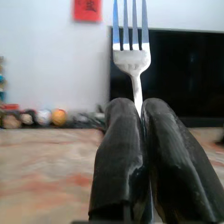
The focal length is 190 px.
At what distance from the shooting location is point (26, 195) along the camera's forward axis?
35.5cm

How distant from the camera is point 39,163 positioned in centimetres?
49.3

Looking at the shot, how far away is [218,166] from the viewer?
1.608 feet

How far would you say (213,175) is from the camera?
2.98 inches

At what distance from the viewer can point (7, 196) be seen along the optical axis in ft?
1.148

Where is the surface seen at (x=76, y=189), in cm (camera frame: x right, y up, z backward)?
(-7.1, -15.7, -38.1)

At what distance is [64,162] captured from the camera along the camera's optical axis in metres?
0.503

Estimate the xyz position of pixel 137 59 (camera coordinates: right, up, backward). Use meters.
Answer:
(0.016, 0.033, -0.119)

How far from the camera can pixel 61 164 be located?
48.7 cm

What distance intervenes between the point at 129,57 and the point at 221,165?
49.8cm

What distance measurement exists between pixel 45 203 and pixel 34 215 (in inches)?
1.22

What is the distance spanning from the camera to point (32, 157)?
0.521m

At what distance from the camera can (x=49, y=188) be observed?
38.0cm

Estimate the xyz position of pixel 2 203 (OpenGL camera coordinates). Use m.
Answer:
(-0.194, -0.162, -0.331)
